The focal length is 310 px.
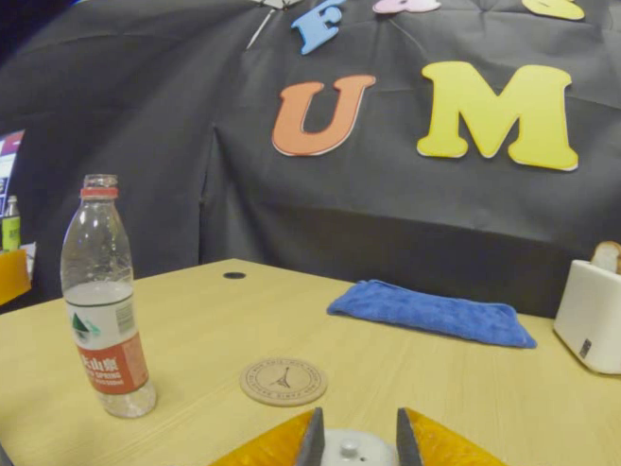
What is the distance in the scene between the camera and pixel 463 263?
22.30 inches

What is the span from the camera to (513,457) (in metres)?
0.133

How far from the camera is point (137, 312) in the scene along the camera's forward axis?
0.441 meters

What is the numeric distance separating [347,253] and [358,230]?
0.073 metres

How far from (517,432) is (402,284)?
0.494 metres

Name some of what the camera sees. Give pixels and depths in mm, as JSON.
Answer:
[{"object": "table", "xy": [563, 422], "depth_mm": 156}]

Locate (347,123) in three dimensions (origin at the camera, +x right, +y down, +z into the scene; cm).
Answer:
(8.8, -35.0, 78.5)

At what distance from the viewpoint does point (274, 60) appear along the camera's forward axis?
1026 mm

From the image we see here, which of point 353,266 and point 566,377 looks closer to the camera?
point 566,377

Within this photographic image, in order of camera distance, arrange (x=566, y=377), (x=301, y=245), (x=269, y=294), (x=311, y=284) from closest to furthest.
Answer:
(x=566, y=377), (x=269, y=294), (x=311, y=284), (x=301, y=245)

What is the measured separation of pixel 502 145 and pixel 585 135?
0.194m

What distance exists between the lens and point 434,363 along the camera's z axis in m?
0.320

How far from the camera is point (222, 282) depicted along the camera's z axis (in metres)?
0.671

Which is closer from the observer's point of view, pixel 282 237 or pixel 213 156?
pixel 282 237

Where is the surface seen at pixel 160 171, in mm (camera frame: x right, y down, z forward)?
(-546, -267, 970)

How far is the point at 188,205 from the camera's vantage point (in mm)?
1020

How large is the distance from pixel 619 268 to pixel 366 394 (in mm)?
437

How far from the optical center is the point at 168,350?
32.6 cm
